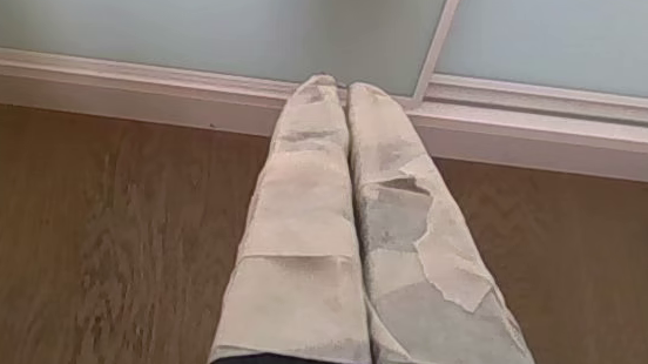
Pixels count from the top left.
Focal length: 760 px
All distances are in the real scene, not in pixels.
range pixel [600, 65] to pixel [25, 289] ... 635 millimeters.
pixel [473, 142] range from camera ... 890 millimeters.
distance from camera to pixel [209, 114] ... 869 millimeters.
